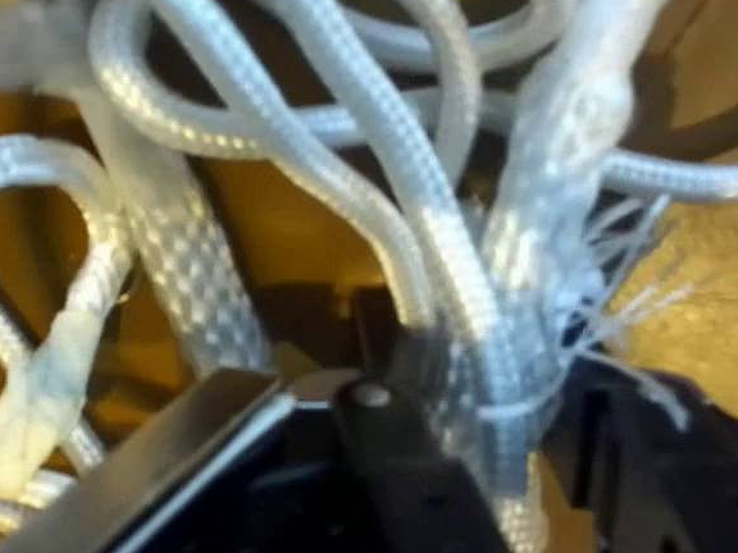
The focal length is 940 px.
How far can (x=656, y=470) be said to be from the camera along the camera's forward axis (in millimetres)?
107

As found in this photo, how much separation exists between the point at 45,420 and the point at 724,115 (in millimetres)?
119

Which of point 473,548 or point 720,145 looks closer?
point 473,548

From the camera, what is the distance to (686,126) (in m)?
0.153

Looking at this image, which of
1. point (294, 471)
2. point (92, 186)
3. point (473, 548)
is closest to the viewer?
point (473, 548)

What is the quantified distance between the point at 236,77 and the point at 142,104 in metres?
0.015

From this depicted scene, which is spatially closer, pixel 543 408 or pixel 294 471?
pixel 294 471

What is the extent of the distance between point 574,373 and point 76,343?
0.078 m

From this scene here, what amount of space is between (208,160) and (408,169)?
1.32 inches

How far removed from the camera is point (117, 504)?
10.0 cm

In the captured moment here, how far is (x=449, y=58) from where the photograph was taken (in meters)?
0.142

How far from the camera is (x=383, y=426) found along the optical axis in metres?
0.118

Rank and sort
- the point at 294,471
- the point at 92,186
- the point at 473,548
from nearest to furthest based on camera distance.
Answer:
the point at 473,548 → the point at 294,471 → the point at 92,186

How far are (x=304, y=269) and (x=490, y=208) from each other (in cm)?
3.2

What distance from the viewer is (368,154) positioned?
14.8 centimetres

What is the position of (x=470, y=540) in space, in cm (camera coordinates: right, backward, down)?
(1.0, -9.2, 2.6)

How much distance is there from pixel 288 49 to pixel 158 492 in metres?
0.073

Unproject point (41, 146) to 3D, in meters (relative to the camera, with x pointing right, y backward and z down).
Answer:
(-0.050, -0.139, -0.020)

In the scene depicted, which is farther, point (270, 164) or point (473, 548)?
point (270, 164)

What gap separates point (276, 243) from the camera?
155 millimetres

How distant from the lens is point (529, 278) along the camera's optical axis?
14.4 cm

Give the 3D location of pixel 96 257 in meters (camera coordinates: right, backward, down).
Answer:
(-0.043, -0.147, -0.003)

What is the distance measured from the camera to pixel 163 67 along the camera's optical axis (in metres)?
0.142
